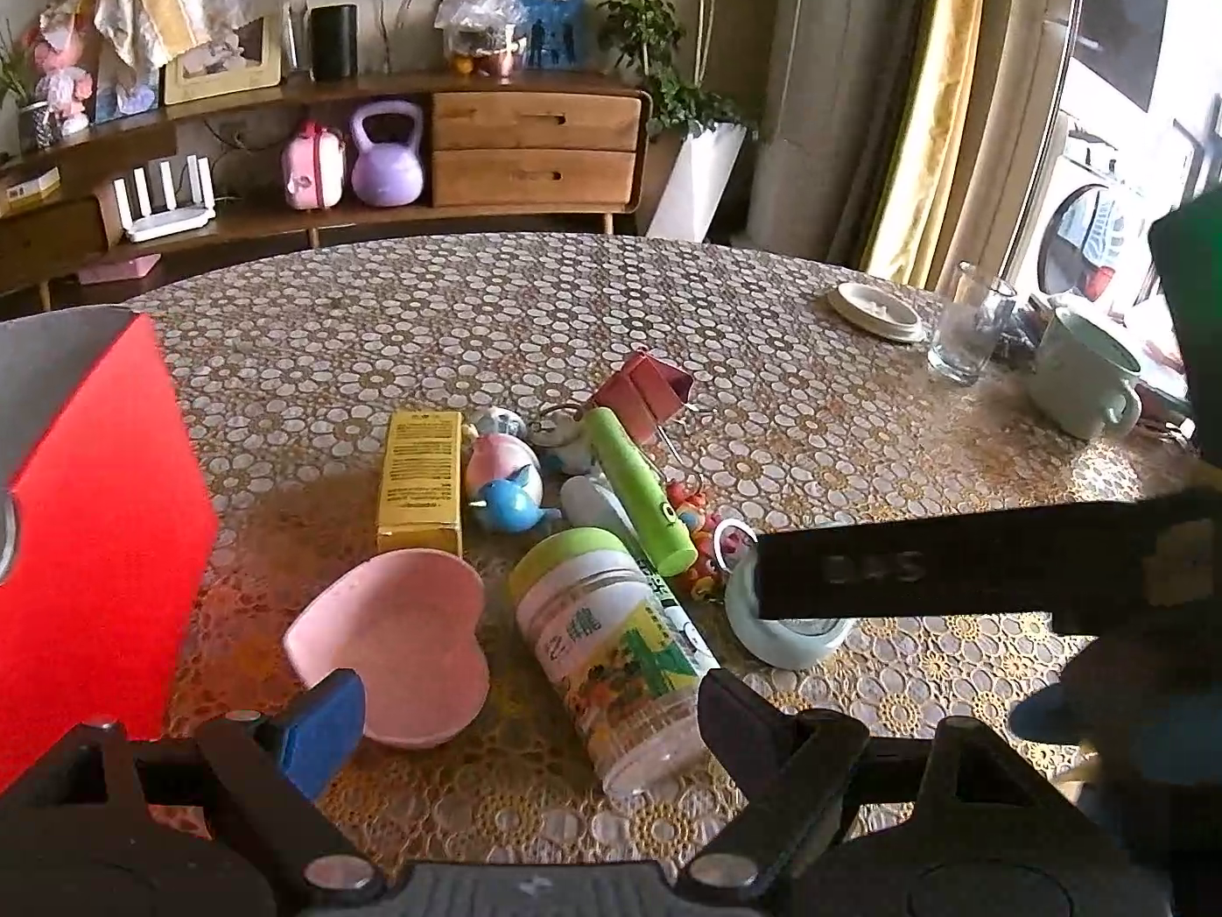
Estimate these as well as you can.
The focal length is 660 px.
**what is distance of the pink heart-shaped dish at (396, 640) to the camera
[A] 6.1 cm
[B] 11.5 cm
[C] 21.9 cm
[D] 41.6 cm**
C

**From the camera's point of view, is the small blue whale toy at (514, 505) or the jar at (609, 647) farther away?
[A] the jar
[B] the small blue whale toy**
B

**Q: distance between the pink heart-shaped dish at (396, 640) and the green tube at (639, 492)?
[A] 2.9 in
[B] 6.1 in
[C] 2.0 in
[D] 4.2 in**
D

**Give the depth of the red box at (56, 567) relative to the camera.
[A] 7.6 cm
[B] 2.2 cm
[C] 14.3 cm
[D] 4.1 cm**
C

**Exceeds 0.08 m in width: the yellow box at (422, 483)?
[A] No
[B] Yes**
A

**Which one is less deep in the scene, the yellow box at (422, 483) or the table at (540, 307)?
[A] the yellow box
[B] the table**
A

